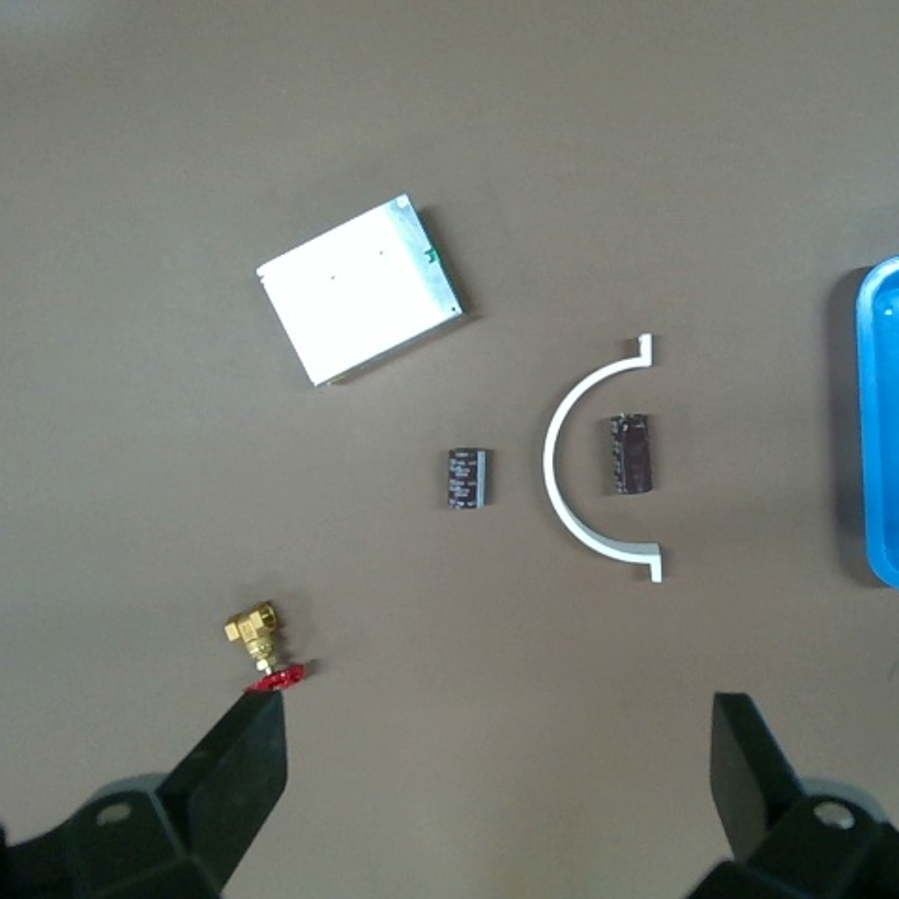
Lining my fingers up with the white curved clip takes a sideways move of 9.0 centimetres right.
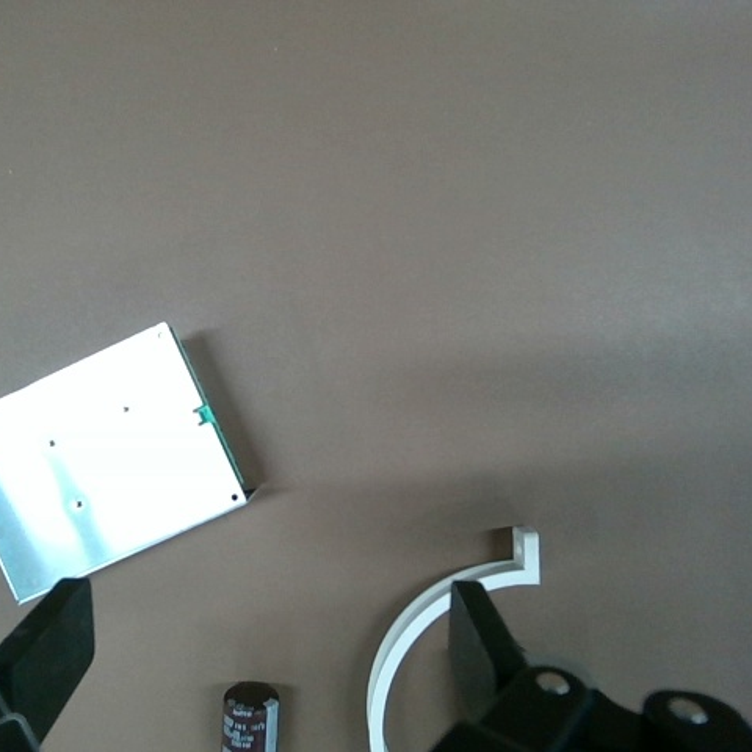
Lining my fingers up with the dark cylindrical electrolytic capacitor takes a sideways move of 2.1 centimetres left.
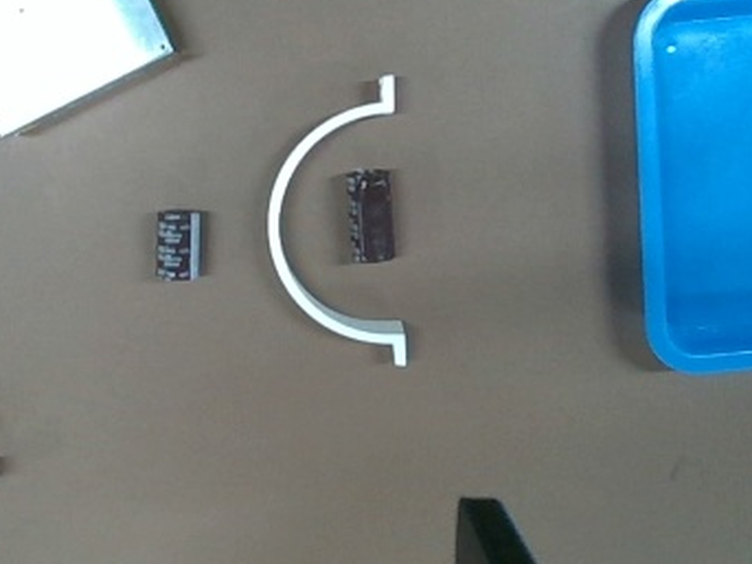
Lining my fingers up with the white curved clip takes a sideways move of 9.0 centimetres right.
